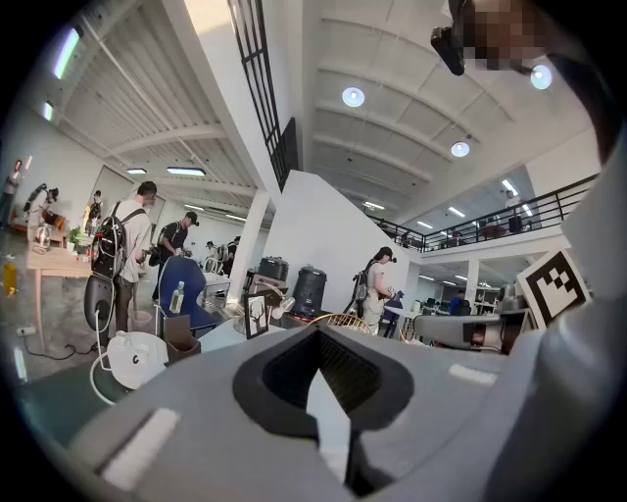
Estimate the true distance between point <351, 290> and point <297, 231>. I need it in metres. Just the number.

1.892

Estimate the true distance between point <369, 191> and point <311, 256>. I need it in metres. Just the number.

4.367

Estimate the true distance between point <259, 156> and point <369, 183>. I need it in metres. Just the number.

4.752

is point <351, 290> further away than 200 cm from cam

yes

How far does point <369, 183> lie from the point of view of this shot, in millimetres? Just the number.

5431

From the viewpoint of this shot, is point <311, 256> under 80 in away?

no

